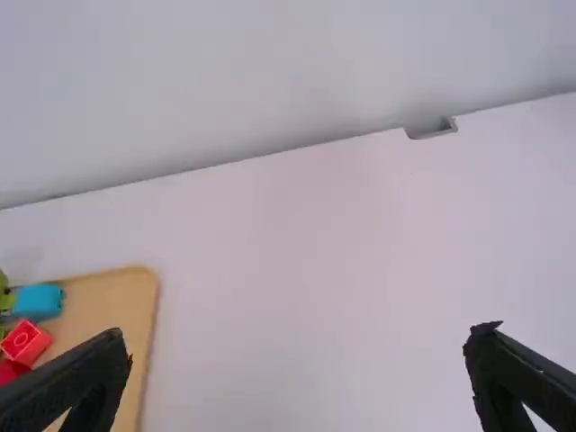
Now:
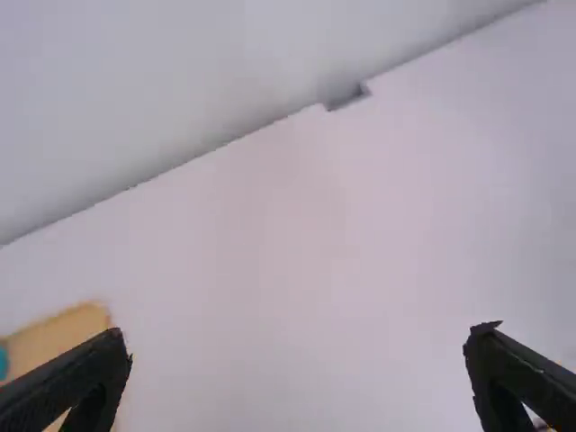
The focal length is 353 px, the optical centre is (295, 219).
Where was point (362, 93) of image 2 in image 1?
[448, 127]
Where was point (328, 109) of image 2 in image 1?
[410, 136]
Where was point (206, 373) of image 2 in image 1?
[242, 365]
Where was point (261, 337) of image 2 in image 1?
[302, 344]
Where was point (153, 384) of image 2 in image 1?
[190, 361]
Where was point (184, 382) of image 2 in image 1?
[220, 366]
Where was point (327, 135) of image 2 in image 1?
[404, 162]
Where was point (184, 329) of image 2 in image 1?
[228, 316]
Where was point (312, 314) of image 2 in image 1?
[357, 335]
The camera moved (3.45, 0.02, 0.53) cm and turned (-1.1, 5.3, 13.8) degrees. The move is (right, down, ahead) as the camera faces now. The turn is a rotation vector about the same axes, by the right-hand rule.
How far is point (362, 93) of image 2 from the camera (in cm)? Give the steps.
In image 1: (448, 127)
Lens distortion: small
Without the rotation = (448, 127) rotated by (1.1, -5.3, -13.8) degrees = (386, 94)
Parallax in x = 386 - 362 = 24 px
Pixels from centre = 386 - 295 = 91 px
Depth = (focal length · move right - pixels from centre · move ahead) / parallax = (353 · 3.45 - 91 · 0.53) / 24 = (1217.85 - 48.23) / 24 = 1169.62 / 24 = 48.7 cm
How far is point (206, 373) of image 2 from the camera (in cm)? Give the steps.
In image 1: (242, 365)
Lens distortion: small
Without the rotation = (242, 365) rotated by (1.1, -5.3, -13.8) degrees = (245, 371)
Parallax in x = 245 - 206 = 39 px
Pixels from centre = 245 - 295 = -50 px
Depth = (focal length · move right - pixels from centre · move ahead) / parallax = (353 · 3.45 - (-50) · 0.53) / 39 = (1217.85 - (-26.5)) / 39 = 1244.35 / 39 = 31.9 cm
